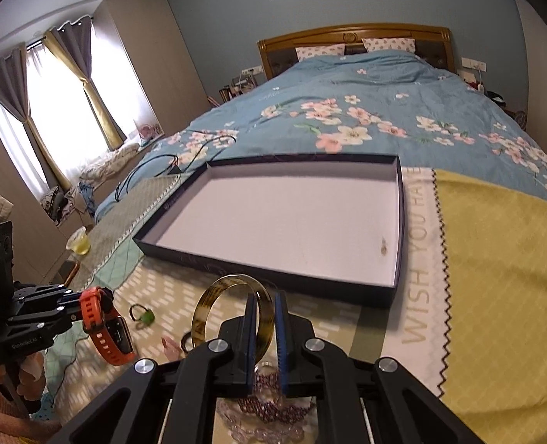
For this image, determine the depth of the spot at pixel [344, 205]. (Unit: mm) Just the number.
257

Seen from the camera, which is farther off, the spot at pixel [101, 231] or the spot at pixel [211, 94]?
spot at pixel [211, 94]

The spot at pixel [99, 228] further away than the spot at pixel [221, 421]?
yes

Give the depth of the spot at pixel [420, 66] relative to the camera. (Unit: mm) Just the number.
1154

